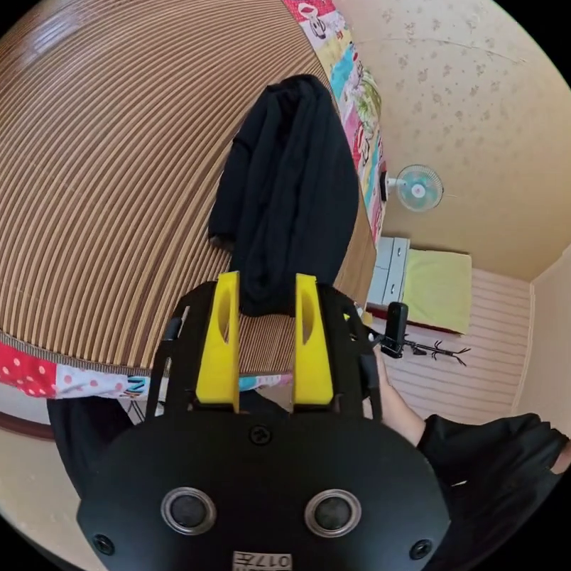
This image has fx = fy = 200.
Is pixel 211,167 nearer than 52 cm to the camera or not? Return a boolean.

True

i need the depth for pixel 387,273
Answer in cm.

~234.3 cm

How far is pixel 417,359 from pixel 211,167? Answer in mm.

~3046 mm

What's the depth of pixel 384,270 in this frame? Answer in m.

~2.363 m

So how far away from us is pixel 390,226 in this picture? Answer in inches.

~89.9 in

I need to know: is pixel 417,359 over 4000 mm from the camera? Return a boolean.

False

